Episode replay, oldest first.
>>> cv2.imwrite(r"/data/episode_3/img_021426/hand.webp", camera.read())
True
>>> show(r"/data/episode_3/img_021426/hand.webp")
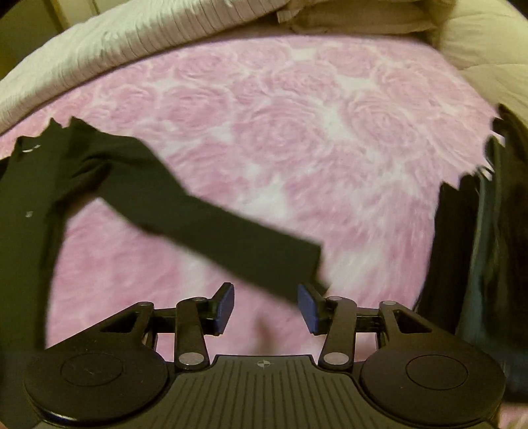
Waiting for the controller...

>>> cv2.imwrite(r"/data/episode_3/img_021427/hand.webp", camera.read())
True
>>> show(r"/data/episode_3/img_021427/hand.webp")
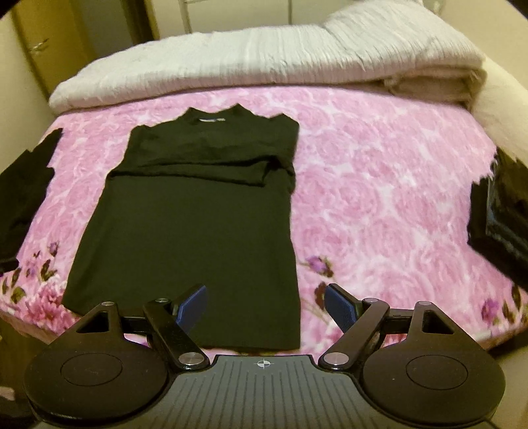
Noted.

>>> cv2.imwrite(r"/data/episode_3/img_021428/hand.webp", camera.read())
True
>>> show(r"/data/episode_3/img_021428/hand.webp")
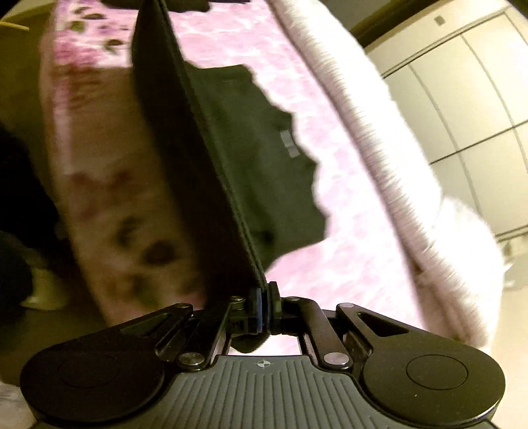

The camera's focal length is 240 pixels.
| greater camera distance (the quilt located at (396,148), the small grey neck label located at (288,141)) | quilt |
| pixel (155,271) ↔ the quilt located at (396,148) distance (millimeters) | 942 |
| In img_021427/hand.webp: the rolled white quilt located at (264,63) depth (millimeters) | 686 |
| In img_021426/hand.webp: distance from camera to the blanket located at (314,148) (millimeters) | 312 |
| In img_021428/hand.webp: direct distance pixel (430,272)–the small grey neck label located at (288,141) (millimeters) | 715 |
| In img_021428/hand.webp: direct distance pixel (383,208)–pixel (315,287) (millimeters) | 483 |
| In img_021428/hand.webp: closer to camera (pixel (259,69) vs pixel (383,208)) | pixel (259,69) |
